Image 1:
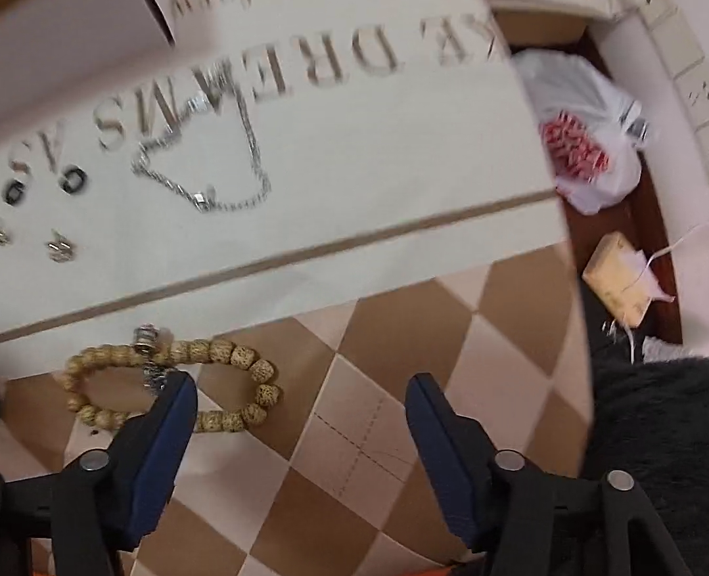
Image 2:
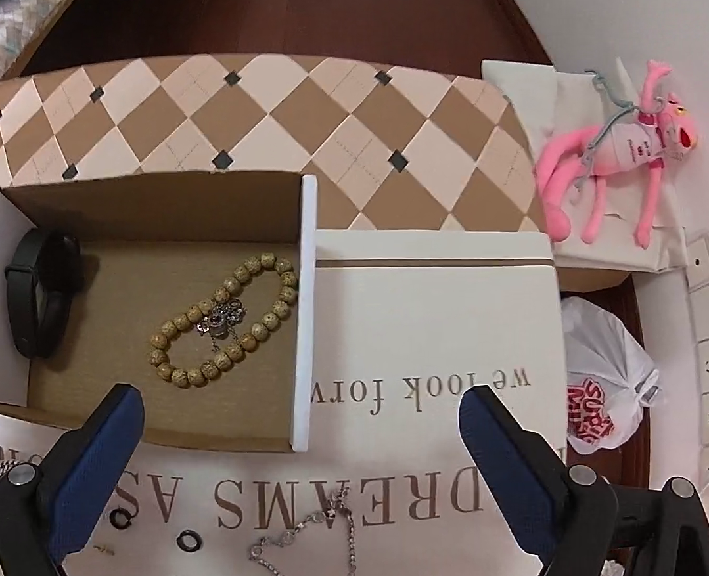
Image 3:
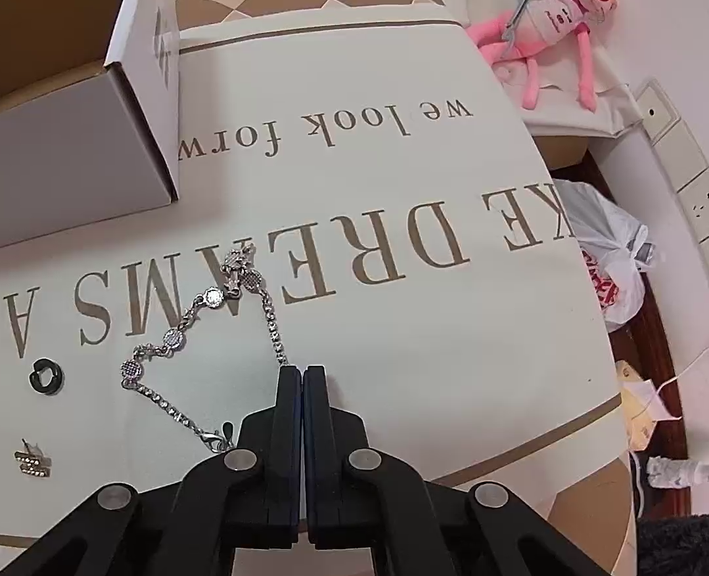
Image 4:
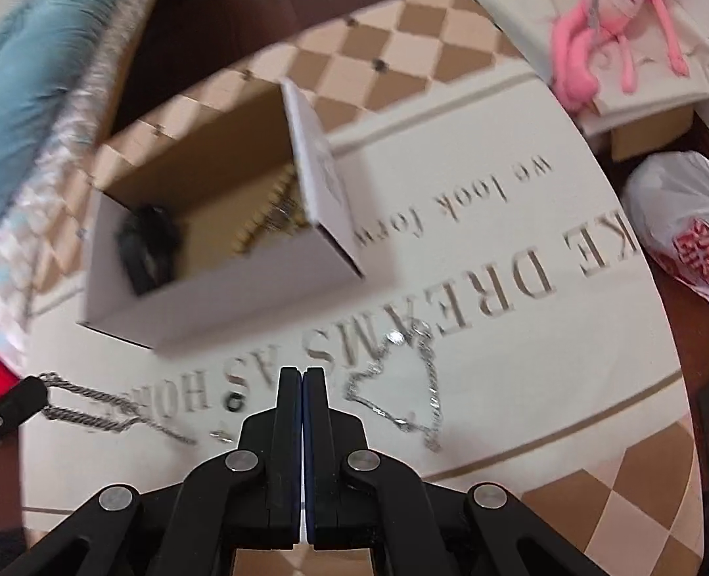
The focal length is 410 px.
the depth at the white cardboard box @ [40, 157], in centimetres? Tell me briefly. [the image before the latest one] The white cardboard box @ [40, 157] sits about 9.7 cm away.
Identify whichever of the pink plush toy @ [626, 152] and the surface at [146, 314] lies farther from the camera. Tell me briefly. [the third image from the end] Looks like the pink plush toy @ [626, 152].
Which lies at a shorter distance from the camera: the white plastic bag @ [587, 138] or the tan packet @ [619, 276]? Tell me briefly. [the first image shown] Looks like the white plastic bag.
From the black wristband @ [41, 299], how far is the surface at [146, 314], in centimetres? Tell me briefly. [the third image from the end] Looks like 6.7 cm.
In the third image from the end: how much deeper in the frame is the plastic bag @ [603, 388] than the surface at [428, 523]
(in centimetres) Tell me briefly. The plastic bag @ [603, 388] sits 34.0 cm further back.
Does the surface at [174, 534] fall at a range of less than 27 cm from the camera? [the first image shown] Yep.
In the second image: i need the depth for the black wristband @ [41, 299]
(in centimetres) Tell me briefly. The black wristband @ [41, 299] sits about 18.4 cm away.
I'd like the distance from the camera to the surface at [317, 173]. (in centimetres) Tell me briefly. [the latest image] The surface at [317, 173] sits about 21.5 cm away.
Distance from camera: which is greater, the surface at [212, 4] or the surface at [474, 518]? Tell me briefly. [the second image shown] Farther: the surface at [212, 4]
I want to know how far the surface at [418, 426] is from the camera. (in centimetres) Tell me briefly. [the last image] About 21.3 cm from the camera.
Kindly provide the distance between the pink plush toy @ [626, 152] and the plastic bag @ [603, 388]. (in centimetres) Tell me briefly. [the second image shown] About 40.3 cm.
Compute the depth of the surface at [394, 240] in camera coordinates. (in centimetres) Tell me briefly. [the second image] The camera is 25.6 cm from the surface at [394, 240].
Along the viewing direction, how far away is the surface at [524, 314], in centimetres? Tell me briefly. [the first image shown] I'd say 17.2 cm.
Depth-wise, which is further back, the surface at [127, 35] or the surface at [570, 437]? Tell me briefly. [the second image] The surface at [127, 35] sits farther back.
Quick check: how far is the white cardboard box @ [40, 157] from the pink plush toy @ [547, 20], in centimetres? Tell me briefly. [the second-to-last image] approx 75.7 cm
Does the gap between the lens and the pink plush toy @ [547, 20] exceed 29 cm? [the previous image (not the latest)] Yep.
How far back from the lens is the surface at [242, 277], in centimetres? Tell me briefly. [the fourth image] 21.7 cm from the camera.
